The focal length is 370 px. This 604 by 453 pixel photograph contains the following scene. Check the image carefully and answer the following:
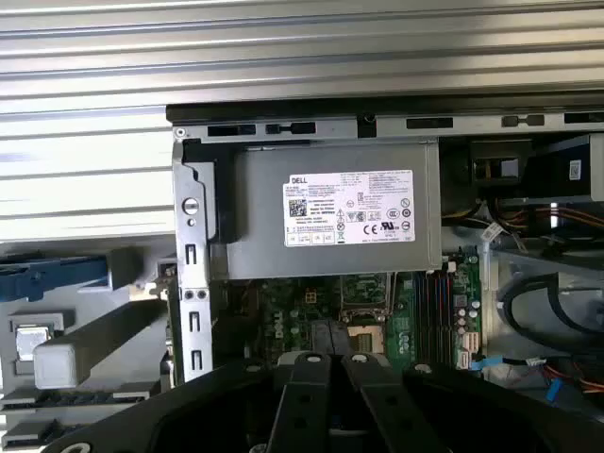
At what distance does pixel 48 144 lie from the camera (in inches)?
14.67

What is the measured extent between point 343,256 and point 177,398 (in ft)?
0.471

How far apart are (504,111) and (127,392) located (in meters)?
0.392

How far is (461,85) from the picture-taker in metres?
0.371

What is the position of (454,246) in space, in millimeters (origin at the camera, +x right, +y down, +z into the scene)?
(154, 16, 377)

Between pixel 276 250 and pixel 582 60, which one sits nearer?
pixel 276 250

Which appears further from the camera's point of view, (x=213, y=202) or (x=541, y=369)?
(x=541, y=369)

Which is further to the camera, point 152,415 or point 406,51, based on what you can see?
point 406,51

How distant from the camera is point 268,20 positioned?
14.47 inches

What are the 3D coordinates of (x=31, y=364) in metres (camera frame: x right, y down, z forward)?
(-0.269, 0.133, 0.365)

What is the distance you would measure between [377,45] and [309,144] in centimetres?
21.3

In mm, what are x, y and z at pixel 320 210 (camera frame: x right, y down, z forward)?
(10, -12, 222)

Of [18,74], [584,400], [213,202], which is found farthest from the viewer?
[18,74]

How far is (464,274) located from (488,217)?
6.0 centimetres

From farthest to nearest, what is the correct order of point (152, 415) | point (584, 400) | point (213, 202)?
point (584, 400) > point (213, 202) > point (152, 415)

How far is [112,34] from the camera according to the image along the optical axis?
1.205ft

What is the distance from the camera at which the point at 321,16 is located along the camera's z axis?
1.206 ft

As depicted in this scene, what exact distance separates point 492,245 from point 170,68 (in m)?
0.367

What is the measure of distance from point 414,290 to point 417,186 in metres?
0.171

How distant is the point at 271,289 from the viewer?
0.366m

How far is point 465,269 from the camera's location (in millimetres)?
369

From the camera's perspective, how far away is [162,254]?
14.75 inches

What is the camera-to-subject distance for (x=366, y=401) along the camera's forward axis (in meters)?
0.091
